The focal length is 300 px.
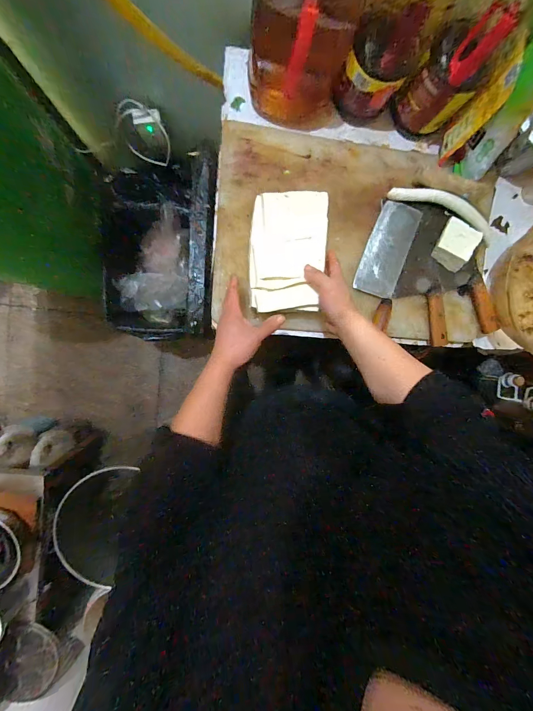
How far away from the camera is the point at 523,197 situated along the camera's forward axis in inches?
24.41

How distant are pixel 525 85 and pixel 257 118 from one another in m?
0.41

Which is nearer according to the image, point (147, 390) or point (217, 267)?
point (217, 267)

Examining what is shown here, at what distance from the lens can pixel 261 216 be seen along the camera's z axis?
1.584 ft

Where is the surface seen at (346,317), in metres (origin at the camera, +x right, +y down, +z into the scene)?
(0.119, -0.056, 0.442)

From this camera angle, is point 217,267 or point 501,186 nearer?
point 217,267

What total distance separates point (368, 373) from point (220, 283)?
1.003 feet

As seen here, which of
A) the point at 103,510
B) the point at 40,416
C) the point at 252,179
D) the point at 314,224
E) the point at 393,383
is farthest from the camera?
the point at 40,416

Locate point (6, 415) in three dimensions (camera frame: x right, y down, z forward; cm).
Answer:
(-107.0, 24.7, 122.9)

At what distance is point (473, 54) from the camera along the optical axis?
429 millimetres

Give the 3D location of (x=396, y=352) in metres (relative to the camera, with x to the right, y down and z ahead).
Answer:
(0.185, -0.004, 0.423)

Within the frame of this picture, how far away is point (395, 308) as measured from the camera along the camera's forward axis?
0.61 meters

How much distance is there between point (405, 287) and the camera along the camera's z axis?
23.69 inches

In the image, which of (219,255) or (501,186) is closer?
(219,255)

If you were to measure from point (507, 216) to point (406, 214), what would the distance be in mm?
241

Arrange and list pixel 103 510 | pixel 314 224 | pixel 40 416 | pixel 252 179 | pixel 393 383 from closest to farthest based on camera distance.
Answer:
pixel 393 383
pixel 314 224
pixel 252 179
pixel 103 510
pixel 40 416

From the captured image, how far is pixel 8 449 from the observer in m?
1.08

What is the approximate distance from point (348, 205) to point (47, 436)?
128.5cm

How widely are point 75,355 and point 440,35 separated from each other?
146.1 centimetres

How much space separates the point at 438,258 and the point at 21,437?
4.738ft

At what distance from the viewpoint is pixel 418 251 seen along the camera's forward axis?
0.58 meters

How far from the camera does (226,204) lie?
543mm

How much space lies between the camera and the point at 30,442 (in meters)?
1.13
